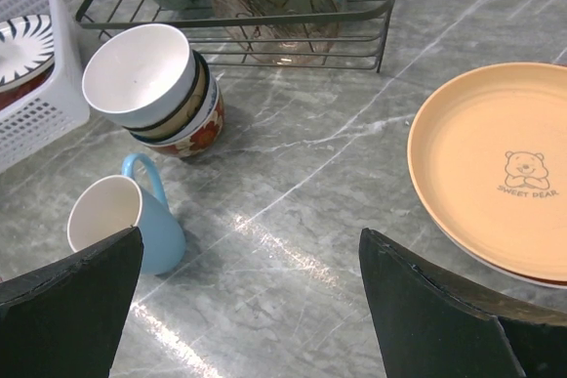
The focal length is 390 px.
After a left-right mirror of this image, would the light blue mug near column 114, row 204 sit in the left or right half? right
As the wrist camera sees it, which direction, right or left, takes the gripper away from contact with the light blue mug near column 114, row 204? right
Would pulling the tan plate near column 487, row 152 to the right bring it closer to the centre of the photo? no
